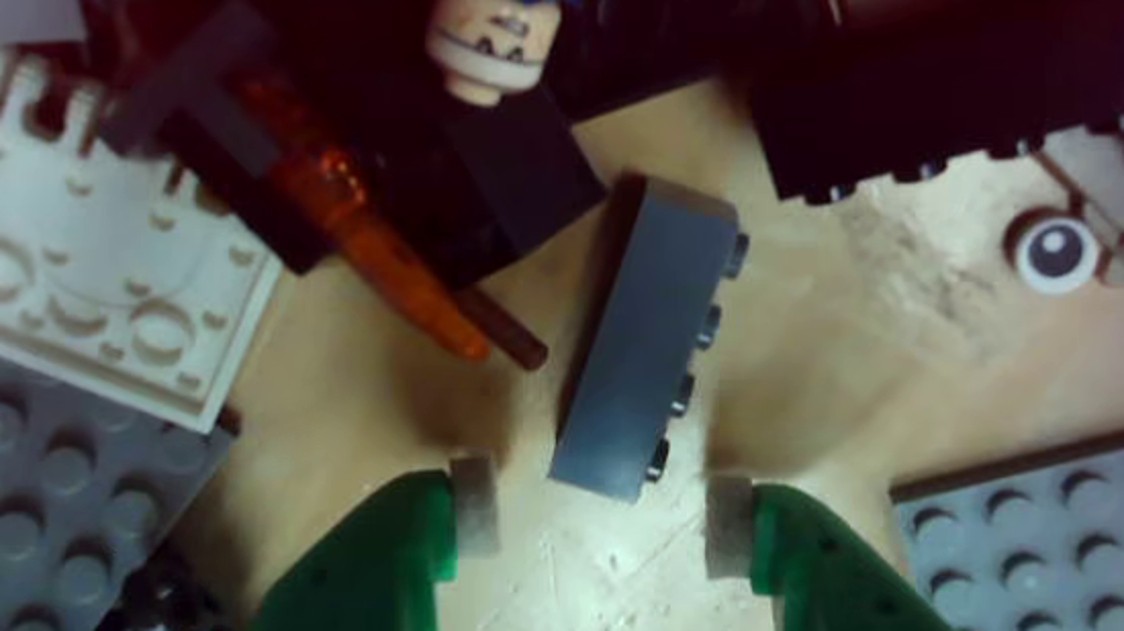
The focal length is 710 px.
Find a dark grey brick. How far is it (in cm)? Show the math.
Location: (640, 335)
Edges: (609, 496), (687, 189)
Size in the image = √((687 - 609)² + (496 - 189)²) = 317 px
Real size ≈ 5.3 cm
Depth = focal length × real size / size in the image = 710 × 5.3 / 317 = 11.9 cm
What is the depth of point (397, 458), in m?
0.131
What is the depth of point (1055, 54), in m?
0.088
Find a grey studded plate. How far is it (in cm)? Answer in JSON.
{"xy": [1069, 552], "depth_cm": 12.8}
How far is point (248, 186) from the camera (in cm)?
9.5
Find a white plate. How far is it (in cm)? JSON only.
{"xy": [90, 264], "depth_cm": 10.2}
